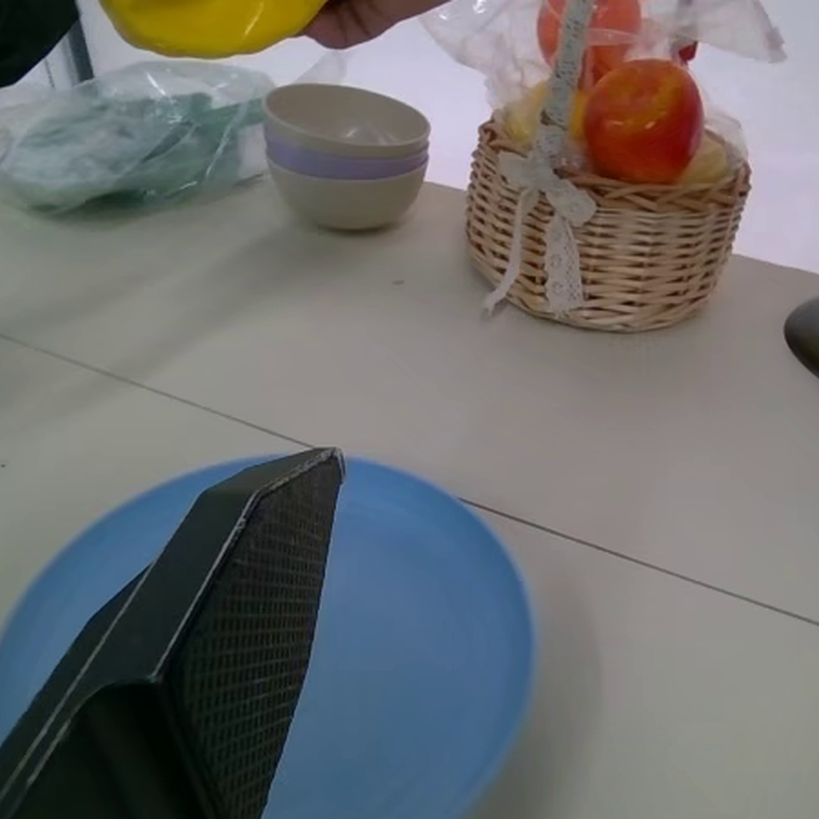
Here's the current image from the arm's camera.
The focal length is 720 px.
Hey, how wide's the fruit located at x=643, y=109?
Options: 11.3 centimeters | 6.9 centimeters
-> 6.9 centimeters
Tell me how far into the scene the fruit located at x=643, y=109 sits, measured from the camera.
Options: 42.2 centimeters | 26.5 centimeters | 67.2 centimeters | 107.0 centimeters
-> 42.2 centimeters
